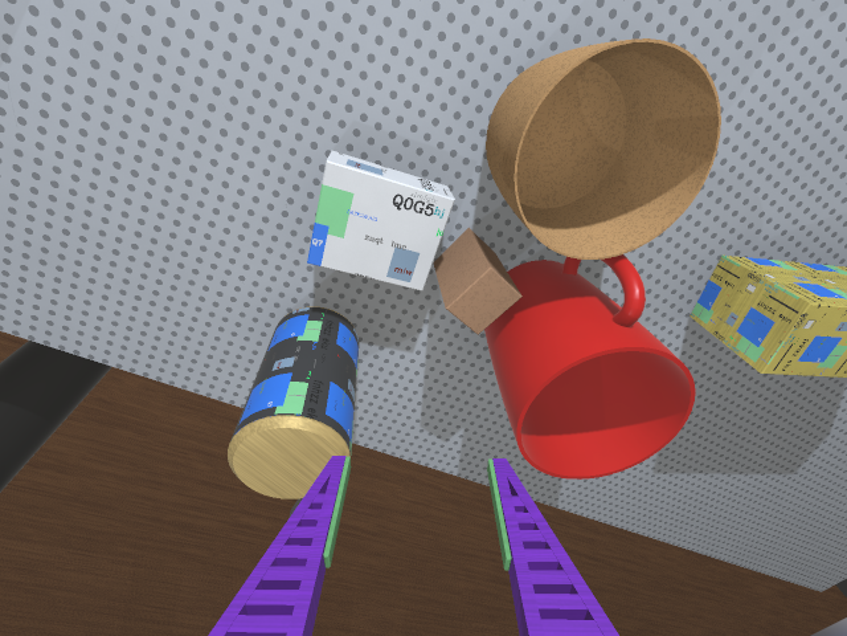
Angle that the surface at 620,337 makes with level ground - 89 deg
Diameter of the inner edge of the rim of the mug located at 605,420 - 9.4 cm
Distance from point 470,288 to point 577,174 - 11.4 cm
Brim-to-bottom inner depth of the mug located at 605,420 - 12.2 cm
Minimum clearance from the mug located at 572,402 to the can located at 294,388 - 9.3 cm
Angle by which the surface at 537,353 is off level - 89 deg
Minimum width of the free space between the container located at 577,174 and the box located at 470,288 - 2.9 cm
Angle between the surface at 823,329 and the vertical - 90 deg
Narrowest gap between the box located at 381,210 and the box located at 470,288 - 0.8 cm
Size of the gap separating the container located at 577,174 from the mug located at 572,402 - 0.4 cm
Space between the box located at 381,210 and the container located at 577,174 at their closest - 2.6 cm
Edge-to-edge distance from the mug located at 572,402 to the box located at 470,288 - 1.2 cm
